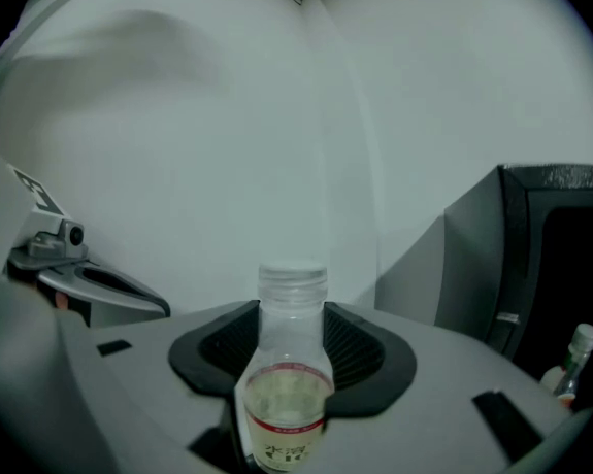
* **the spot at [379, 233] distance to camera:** 0.406 m
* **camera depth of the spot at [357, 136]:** 0.406 m
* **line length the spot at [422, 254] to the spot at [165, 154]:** 0.626 m
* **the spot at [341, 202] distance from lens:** 0.459 m
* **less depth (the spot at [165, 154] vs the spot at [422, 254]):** the spot at [165, 154]
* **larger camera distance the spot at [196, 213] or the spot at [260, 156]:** the spot at [260, 156]
